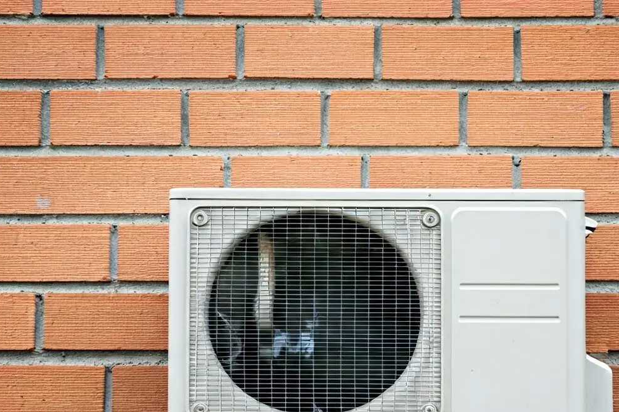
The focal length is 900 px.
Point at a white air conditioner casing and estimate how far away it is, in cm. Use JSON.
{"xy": [453, 309], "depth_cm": 153.6}
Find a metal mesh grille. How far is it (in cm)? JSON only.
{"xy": [316, 315], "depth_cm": 152.9}
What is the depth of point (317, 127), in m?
1.806
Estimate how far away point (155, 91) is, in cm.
181.3
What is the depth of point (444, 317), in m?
1.536
